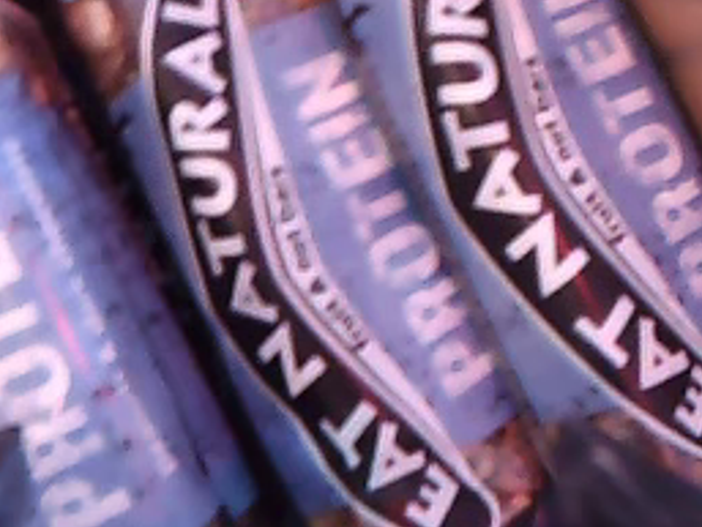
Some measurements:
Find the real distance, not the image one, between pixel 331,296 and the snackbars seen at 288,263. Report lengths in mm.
8mm
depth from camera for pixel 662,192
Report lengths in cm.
18.4cm
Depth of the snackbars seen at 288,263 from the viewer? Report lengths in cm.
17.6cm
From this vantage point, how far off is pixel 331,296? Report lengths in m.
0.176m
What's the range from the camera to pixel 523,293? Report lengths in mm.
176mm
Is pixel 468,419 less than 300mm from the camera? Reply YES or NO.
YES
